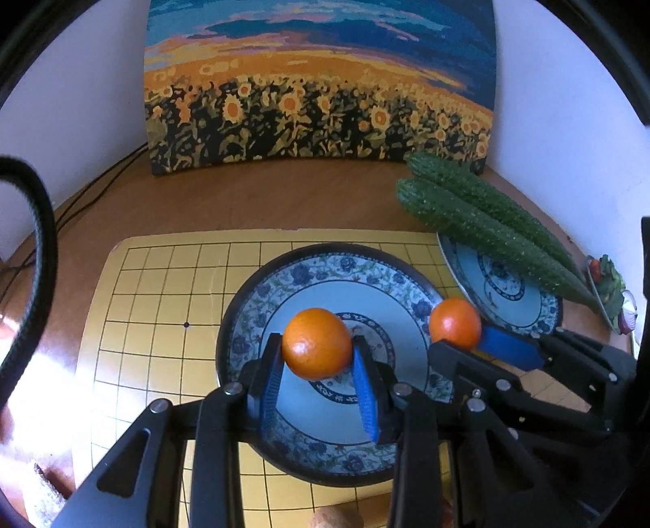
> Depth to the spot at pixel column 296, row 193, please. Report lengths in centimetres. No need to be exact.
23
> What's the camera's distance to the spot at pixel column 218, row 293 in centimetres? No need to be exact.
16
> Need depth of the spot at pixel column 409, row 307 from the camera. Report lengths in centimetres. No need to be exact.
16
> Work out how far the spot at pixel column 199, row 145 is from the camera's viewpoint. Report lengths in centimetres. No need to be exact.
22
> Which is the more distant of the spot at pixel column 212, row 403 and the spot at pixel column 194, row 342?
spot at pixel column 194, row 342
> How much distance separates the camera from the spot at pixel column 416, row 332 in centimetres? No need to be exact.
15
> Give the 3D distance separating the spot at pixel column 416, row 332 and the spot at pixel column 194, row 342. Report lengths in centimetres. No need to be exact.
14
